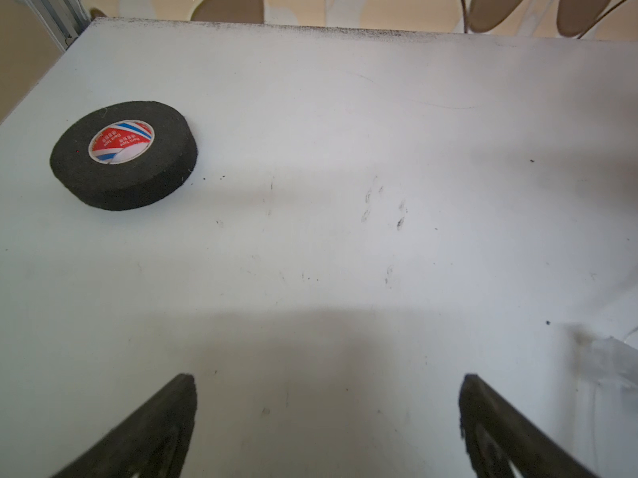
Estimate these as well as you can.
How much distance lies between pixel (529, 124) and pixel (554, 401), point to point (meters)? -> They're about 0.224 m apart.
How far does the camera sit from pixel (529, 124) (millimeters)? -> Estimated at 242 mm.
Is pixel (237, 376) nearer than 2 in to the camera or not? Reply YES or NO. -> NO
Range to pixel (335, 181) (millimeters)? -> Roughly 203 mm.
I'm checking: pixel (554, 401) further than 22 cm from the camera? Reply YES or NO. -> NO
